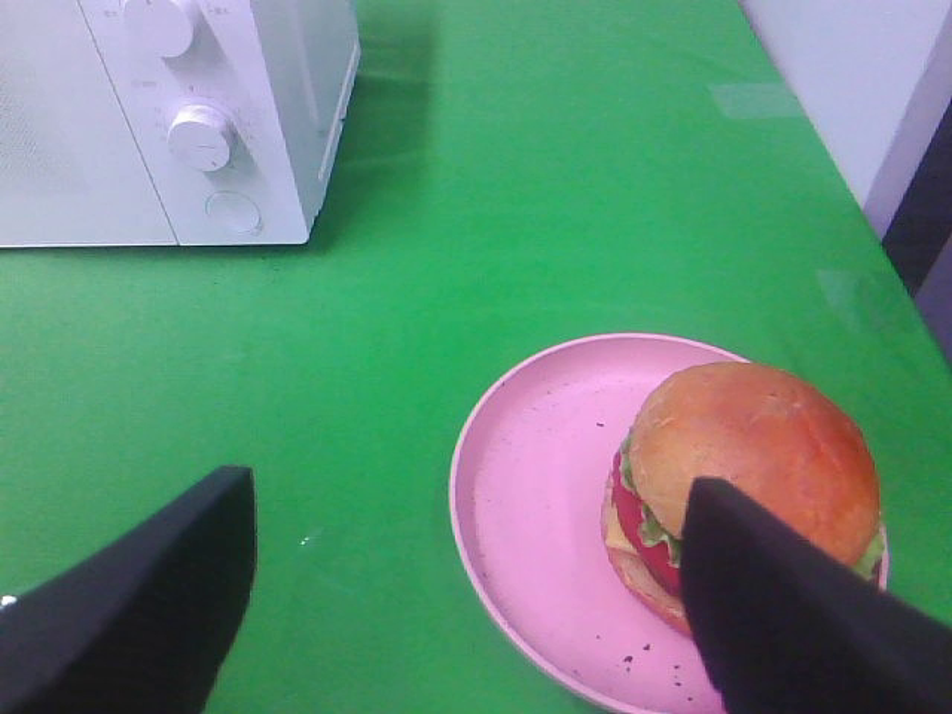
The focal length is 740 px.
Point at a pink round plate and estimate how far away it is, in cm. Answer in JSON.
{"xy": [557, 415], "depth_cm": 43.4}
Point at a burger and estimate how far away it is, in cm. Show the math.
Position in the image: (748, 424)
Edge pixels: (602, 527), (867, 446)
Apparent size = sqrt((867 - 602)^2 + (527 - 446)^2) = 277 px
Real size: about 12.6 cm
Distance = focal length * real size / apparent size = 740 * 12.6 / 277 = 33.7 cm
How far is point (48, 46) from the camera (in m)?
0.416
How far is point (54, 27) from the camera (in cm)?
40.8
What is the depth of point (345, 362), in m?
0.469
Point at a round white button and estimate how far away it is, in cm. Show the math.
Position in the image: (229, 208)
Edge pixels: (207, 211), (259, 211)
Apparent size = 259 - 207 = 52 px
Real size: about 3.4 cm
Distance = focal length * real size / apparent size = 740 * 3.4 / 52 = 48.4 cm
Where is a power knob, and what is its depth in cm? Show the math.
Position in the image: (203, 134)
Edge pixels: (192, 166), (211, 108)
Apparent size = sqrt((211 - 192)^2 + (166 - 108)^2) = 61 px
Real size: about 3.7 cm
Distance = focal length * real size / apparent size = 740 * 3.7 / 61 = 44.9 cm
